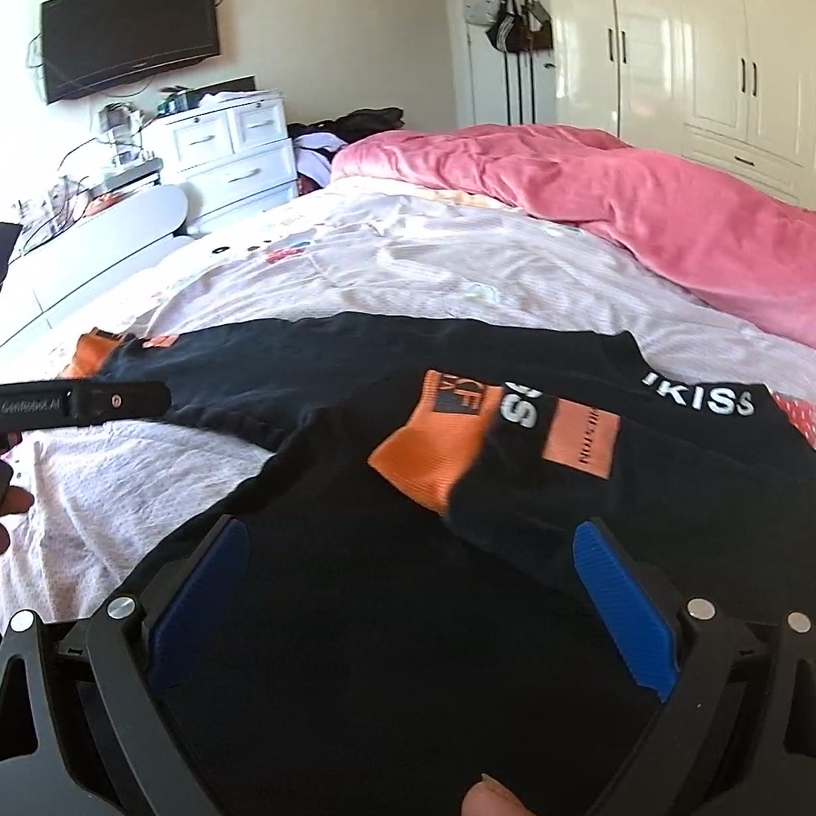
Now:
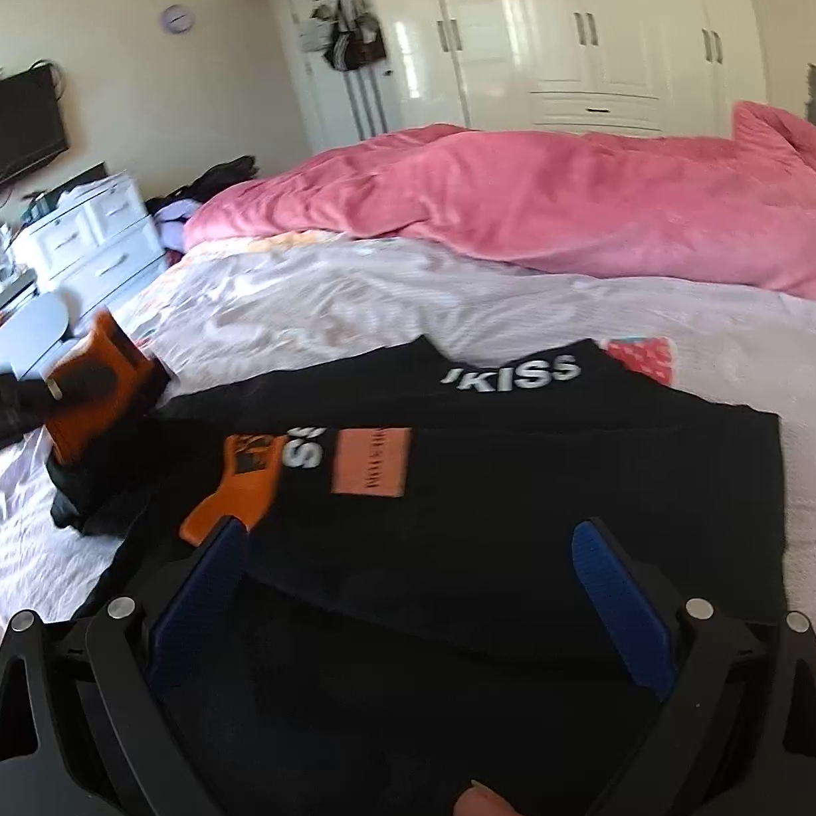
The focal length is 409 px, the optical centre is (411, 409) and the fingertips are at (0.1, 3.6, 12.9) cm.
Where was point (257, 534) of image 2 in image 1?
[466, 481]
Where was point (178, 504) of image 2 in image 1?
[357, 428]
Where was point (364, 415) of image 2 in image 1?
[568, 390]
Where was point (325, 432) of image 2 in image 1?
[541, 396]
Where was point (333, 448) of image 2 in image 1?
[550, 414]
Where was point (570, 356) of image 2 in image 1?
[749, 395]
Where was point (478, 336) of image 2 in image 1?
[665, 349]
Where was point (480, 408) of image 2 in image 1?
[674, 417]
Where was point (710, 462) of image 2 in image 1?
out of view
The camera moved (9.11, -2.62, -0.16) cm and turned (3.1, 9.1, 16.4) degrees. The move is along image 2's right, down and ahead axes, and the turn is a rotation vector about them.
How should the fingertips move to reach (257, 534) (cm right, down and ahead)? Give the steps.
In image 1: (466, 481)
Lens distortion: too large to triangulate
Estimated depth ≈ 20.9 cm
Right of the camera ≈ -8.5 cm
Down from the camera ≈ 6.9 cm
From the fingertips = (right, down, depth) - fingertips = (-8.5, 6.9, 20.9) - (0.1, 3.6, 12.9) = (-8.6, 3.3, 8.0) cm
Between the fingers? no
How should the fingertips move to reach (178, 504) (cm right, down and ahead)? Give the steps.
In image 1: (357, 428)
Lens distortion: too large to triangulate
Estimated depth ≈ 23.8 cm
Right of the camera ≈ -15.7 cm
Down from the camera ≈ 6.3 cm
From the fingertips = (right, down, depth) - fingertips = (-15.7, 6.3, 23.8) - (0.1, 3.6, 12.9) = (-15.8, 2.7, 10.9) cm
Between the fingers? no
